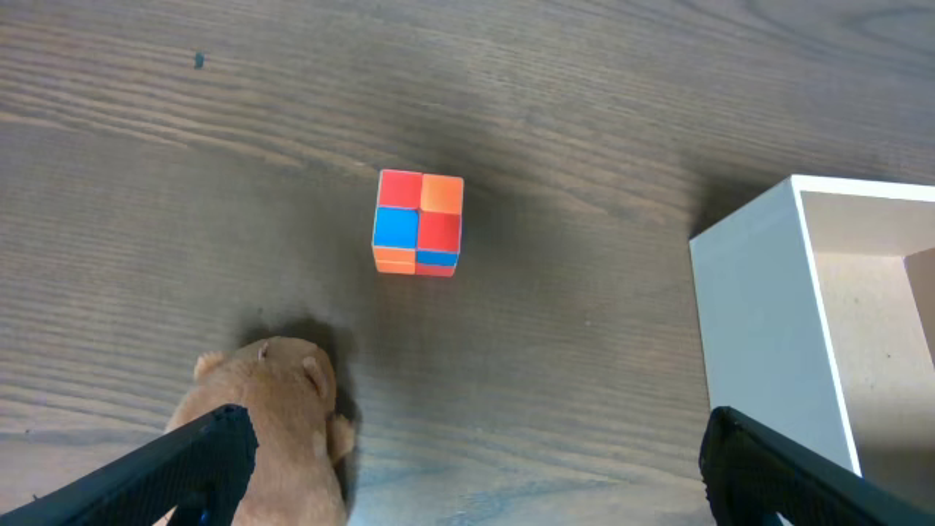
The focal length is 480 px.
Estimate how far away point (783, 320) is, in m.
0.255
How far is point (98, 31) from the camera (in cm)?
34.1
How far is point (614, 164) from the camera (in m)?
0.363
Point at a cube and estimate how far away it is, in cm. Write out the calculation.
Position in the image: (420, 197)
Endpoints: (374, 220), (461, 226)
Apparent size = sqrt((461 - 374)^2 + (226 - 220)^2) = 87 px
Physical size: about 5.0 cm
Distance = focal length * physical size / apparent size = 480 * 5.0 / 87 = 27.6 cm
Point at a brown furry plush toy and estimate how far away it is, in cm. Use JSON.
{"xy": [273, 379], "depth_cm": 21.8}
